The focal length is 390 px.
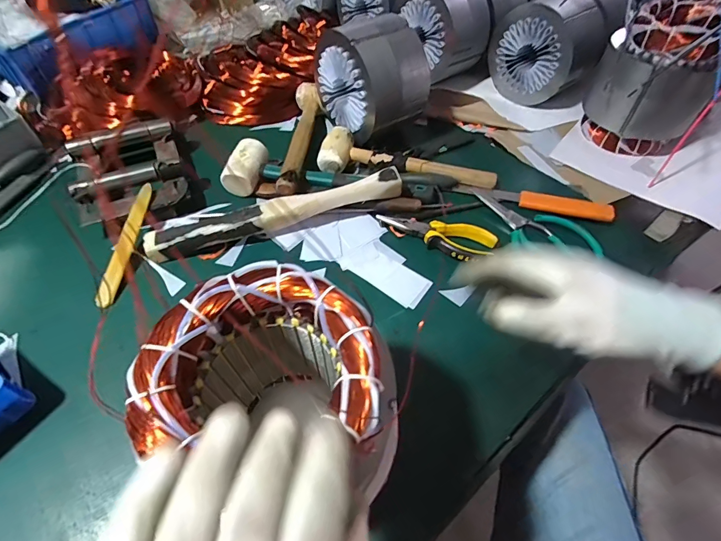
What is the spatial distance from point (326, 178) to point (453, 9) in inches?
14.80

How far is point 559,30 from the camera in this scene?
0.620 meters

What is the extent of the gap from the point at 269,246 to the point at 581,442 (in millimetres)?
497

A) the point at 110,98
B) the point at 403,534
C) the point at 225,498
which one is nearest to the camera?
the point at 225,498

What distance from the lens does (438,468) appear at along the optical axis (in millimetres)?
367

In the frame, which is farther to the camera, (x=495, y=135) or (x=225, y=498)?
(x=495, y=135)

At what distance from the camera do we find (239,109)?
681mm

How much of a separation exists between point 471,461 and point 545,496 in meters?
0.220

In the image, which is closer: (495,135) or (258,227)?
(258,227)

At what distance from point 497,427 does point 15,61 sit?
87.8 cm

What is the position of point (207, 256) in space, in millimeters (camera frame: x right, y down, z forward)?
(-192, -17, 485)

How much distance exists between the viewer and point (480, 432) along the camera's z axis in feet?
1.229

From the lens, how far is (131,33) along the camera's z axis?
0.750 m

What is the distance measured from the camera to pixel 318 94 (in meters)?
0.634

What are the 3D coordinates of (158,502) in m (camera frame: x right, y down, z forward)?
(-0.076, 0.087, 0.144)

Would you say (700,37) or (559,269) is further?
(700,37)

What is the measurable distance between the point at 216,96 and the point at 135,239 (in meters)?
0.327

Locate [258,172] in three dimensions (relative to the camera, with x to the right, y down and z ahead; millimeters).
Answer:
(-142, -137, 537)

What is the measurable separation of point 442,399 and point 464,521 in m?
0.738

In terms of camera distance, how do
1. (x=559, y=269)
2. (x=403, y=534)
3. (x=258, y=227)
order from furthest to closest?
(x=258, y=227)
(x=403, y=534)
(x=559, y=269)

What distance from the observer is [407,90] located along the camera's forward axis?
1.804ft

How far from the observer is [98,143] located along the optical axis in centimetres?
53.8

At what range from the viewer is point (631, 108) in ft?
1.886
